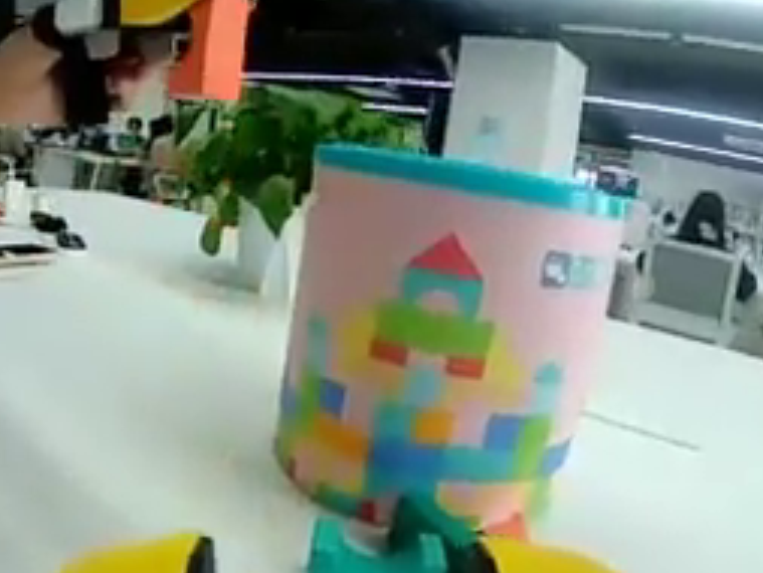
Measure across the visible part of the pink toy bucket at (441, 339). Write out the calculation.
Physical size: about 18.3 cm
Opposite edges: (289, 319), (596, 367)
Apparent size = sqrt((596 - 289)^2 + (367 - 319)^2) = 311 px
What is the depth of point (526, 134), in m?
5.518
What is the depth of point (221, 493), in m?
0.343
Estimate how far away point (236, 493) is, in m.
0.346
